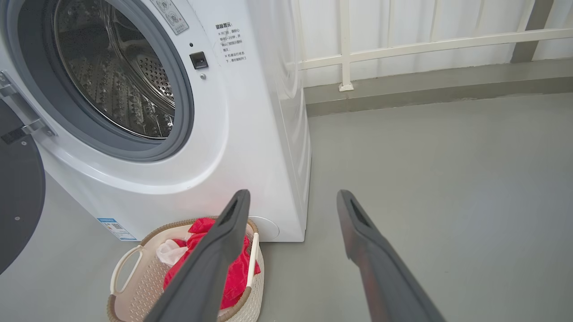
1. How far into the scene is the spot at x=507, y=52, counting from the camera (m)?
1.011 m
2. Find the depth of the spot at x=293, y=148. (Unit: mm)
475 mm
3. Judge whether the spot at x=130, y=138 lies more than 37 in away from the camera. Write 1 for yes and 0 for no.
0
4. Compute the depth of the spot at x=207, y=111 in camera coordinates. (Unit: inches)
14.7 in
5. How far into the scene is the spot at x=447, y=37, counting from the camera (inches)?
39.8 in
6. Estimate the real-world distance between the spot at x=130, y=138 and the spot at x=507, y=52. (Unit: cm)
159.3 cm
